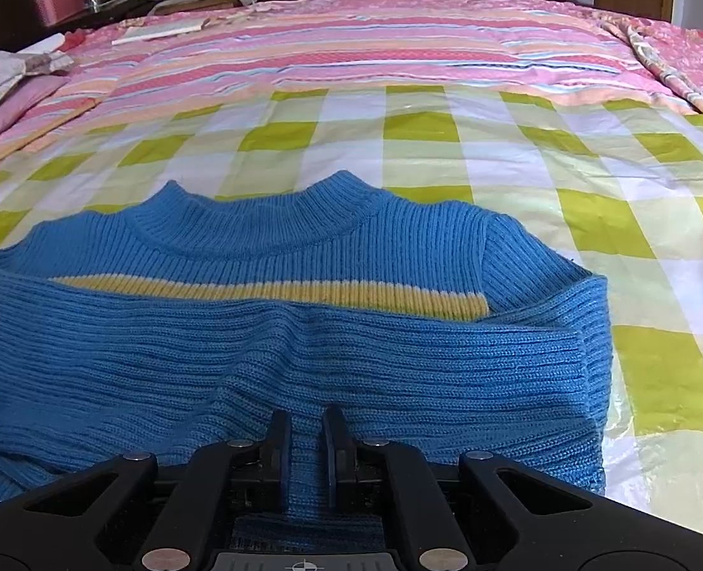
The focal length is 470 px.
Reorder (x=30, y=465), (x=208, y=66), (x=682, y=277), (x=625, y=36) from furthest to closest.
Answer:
(x=625, y=36) → (x=208, y=66) → (x=682, y=277) → (x=30, y=465)

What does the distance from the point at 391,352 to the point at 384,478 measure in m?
0.086

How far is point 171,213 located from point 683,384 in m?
0.289

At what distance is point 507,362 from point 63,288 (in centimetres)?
20.0

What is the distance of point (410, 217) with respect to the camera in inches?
9.73

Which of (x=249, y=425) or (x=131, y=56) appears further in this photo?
(x=131, y=56)

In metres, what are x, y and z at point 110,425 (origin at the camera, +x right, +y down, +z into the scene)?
(-0.088, 0.051, 0.153)

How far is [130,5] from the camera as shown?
1145 millimetres

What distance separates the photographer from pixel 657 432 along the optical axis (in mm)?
157

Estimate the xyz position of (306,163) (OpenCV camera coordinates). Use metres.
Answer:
(-0.030, -0.084, 0.318)

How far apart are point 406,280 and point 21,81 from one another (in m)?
0.819

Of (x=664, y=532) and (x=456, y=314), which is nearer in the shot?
(x=664, y=532)

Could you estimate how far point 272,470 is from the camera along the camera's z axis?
8.8 centimetres

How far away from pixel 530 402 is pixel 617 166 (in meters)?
0.242

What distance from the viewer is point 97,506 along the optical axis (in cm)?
6.0

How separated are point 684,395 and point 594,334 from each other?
5.7cm

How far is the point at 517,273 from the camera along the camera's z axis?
0.216 m

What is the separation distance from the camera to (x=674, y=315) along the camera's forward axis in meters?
0.201

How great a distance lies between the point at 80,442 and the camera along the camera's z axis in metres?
0.146

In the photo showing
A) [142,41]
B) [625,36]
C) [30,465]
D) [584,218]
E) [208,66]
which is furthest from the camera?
[142,41]

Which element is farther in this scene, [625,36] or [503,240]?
[625,36]

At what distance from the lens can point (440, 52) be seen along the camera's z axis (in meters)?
0.540

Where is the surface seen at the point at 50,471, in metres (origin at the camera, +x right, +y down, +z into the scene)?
(-0.115, 0.071, 0.145)
